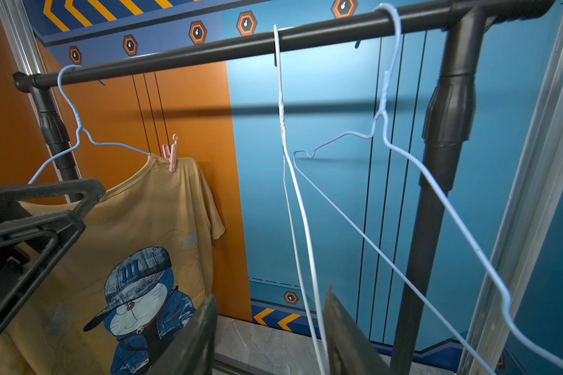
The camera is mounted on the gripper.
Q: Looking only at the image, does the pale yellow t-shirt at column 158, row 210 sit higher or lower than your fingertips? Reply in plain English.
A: The pale yellow t-shirt at column 158, row 210 is higher in the image.
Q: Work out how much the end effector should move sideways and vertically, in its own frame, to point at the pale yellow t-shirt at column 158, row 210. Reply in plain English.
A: The gripper should go 24.0 centimetres left and 15.7 centimetres down.
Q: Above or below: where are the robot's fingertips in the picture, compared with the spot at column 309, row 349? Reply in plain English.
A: In the picture, the robot's fingertips are above the spot at column 309, row 349.
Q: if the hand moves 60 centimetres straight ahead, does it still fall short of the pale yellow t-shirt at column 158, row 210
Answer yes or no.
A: No.
